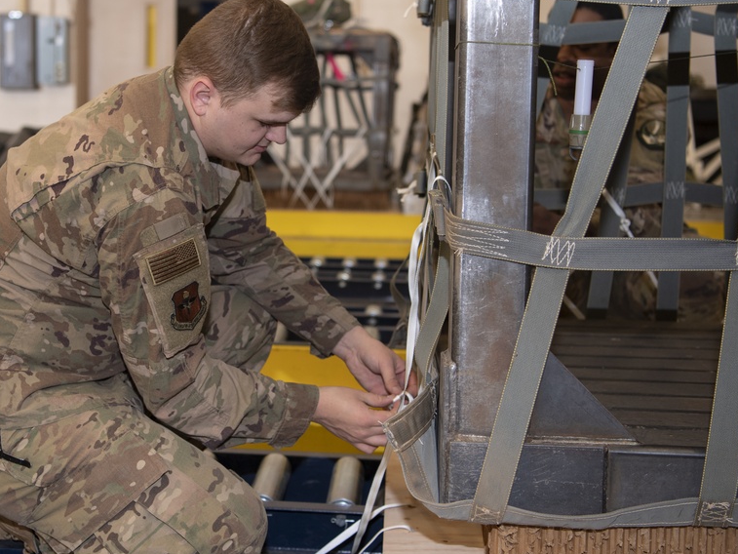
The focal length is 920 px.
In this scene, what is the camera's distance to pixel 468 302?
1.57 metres

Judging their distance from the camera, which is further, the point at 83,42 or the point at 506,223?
the point at 83,42

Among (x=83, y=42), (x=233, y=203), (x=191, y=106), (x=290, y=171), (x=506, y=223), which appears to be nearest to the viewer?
(x=506, y=223)

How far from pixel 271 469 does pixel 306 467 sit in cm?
14

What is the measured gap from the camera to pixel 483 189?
1544 millimetres

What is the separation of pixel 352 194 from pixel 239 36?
18.2ft

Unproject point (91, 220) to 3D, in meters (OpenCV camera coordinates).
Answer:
(-0.53, -0.11, 1.75)

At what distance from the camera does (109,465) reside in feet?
5.93

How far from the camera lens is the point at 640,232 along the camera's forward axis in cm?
320

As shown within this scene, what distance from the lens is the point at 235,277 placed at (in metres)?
2.41

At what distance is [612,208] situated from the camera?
264cm

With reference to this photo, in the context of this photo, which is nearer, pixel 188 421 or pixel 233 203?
pixel 188 421

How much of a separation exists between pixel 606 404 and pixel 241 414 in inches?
29.0

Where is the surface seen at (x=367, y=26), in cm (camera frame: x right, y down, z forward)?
(-2, -257, 941)

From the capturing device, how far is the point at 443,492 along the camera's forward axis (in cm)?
163

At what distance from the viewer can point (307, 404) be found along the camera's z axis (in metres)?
1.95

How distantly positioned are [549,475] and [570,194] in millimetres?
490

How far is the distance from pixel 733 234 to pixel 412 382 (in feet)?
4.75

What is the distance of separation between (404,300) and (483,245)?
2.60ft

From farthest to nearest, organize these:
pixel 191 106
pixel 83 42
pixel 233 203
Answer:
pixel 83 42 > pixel 233 203 > pixel 191 106

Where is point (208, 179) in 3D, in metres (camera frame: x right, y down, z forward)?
(-0.34, -0.21, 1.96)

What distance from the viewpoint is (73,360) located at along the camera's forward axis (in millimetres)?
1929

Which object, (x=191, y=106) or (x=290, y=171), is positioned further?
(x=290, y=171)
